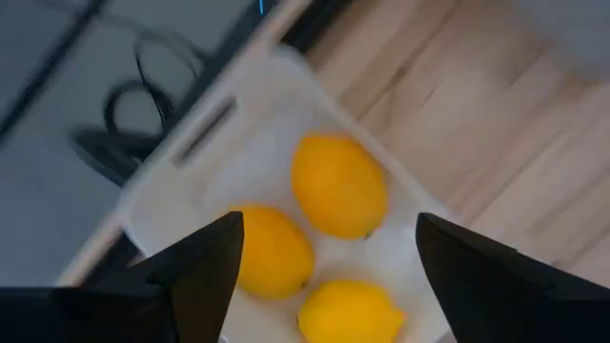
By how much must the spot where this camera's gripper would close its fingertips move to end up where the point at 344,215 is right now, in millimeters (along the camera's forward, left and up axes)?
(81, -13, -6)

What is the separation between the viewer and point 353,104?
235mm

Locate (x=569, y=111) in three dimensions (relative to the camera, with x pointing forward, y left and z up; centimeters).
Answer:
(21.7, -18.6, 4.5)

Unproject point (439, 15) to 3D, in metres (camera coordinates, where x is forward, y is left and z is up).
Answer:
(0.226, -0.098, 0.118)

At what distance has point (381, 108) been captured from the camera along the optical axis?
0.233 metres

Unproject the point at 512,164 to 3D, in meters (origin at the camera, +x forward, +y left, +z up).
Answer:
(0.222, -0.149, 0.008)

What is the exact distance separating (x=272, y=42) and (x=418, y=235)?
7.22 inches

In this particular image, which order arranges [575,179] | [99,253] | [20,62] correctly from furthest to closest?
[20,62], [99,253], [575,179]

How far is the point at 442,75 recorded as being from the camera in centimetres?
22.7

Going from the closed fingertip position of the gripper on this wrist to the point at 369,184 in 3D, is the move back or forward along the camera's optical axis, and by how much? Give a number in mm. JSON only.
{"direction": "forward", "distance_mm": 83}

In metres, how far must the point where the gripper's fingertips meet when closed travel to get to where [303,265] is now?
0.102

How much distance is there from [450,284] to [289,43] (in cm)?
19.9

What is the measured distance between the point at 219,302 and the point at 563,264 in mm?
250

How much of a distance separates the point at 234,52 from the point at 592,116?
26.4 cm

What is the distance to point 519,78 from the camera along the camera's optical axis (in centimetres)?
22.0

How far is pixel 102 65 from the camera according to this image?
1.063 metres

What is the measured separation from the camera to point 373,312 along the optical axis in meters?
0.187

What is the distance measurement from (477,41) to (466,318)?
21.3 centimetres

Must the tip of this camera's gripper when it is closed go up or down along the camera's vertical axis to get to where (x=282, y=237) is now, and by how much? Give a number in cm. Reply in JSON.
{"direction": "down", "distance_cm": 2.1}

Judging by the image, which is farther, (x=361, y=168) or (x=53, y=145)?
(x=53, y=145)

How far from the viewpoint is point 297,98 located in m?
0.240

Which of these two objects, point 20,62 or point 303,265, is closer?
point 303,265

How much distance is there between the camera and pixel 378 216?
0.195m

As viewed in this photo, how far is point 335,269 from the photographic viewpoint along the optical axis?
0.239m

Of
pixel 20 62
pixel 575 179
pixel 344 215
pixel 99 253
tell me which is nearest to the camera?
pixel 344 215

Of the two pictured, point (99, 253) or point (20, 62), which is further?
point (20, 62)

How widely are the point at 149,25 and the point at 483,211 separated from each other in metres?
1.176
